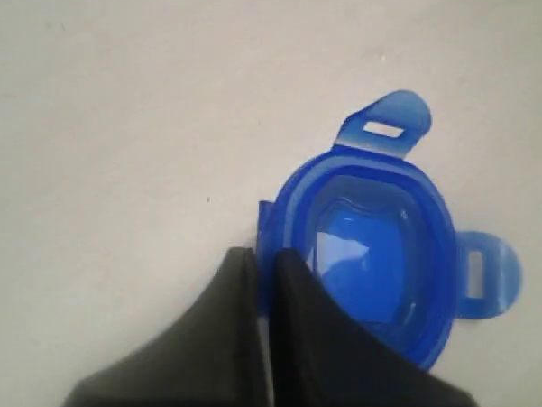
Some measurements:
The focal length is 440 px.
(1) At what distance from the camera does the surface at (x=399, y=46) appear (millimetres)? Number only.
Solution: 197
(2) How far away from the viewer does the surface at (x=374, y=314) sit (millimetres)? Number only.
Solution: 170
(3) What is the true 3D distance from the surface at (x=399, y=46) to the surface at (x=317, y=44) (millimetres)? Number only.
Solution: 37
(4) Using depth, how far is the surface at (x=22, y=54) from the surface at (x=82, y=177) (millimetres)? Number only.
Solution: 58
